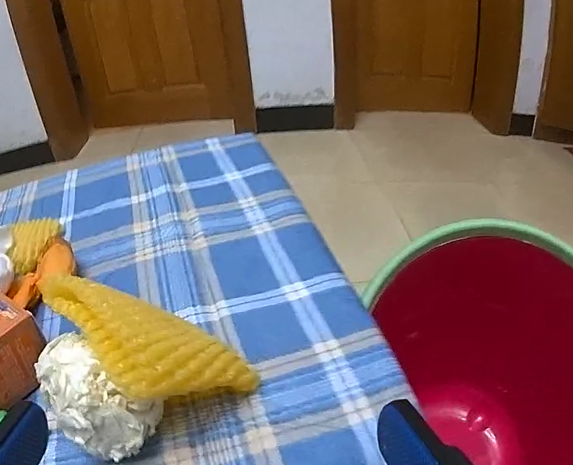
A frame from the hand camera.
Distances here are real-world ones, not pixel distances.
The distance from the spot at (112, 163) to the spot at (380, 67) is 180 centimetres.
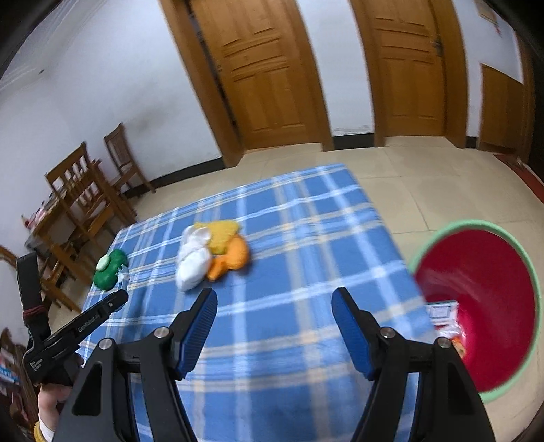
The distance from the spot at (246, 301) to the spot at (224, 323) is 3 centimetres.
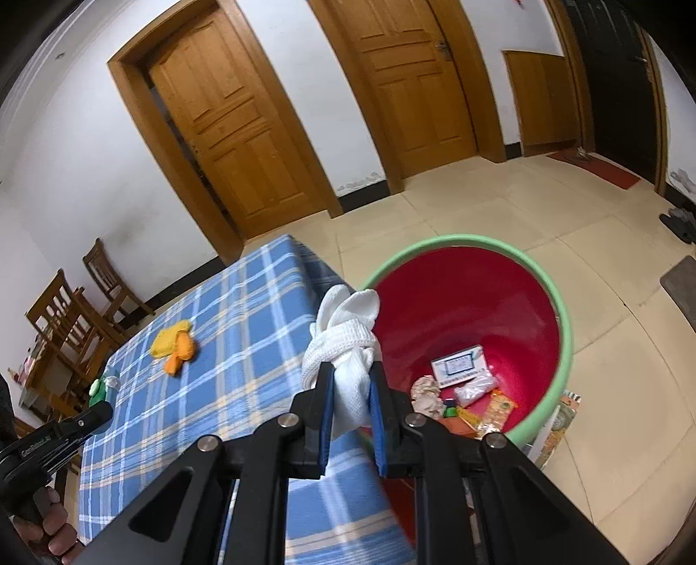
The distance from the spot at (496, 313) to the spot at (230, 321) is 35 centimetres.
